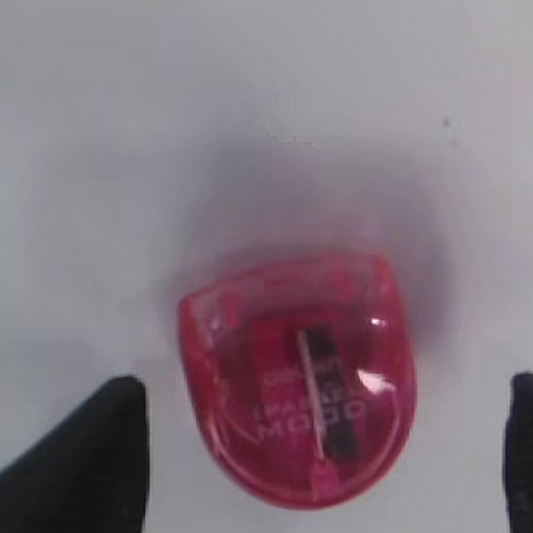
the pink pencil sharpener at pixel (294, 394) fingertip range ... 0.8 cm
